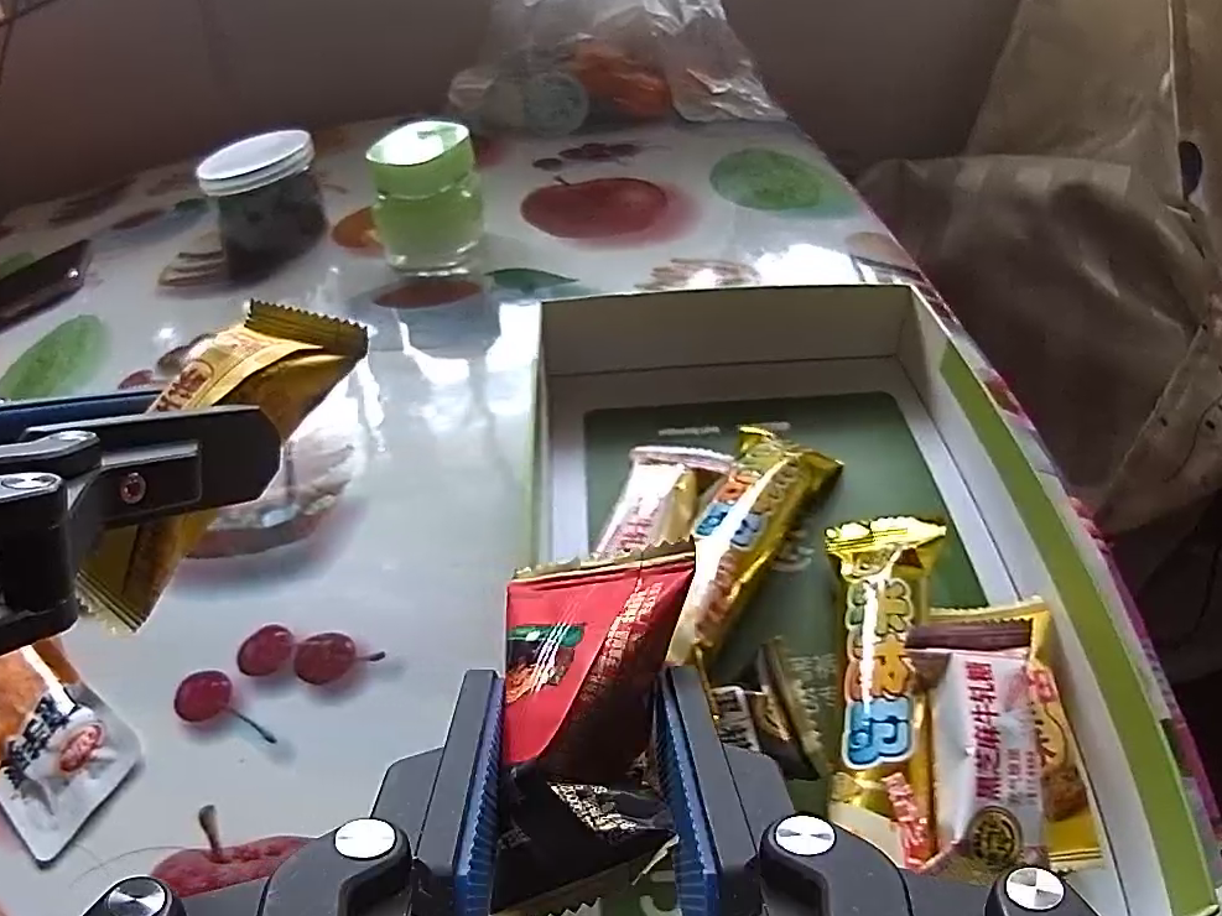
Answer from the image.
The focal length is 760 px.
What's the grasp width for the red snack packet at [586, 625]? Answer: 2.5cm
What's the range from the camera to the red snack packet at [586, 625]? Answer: 11.8cm
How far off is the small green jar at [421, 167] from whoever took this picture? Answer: 33.1cm
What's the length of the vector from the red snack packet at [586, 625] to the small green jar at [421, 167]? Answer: 28.5cm
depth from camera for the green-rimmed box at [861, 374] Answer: 28.2cm
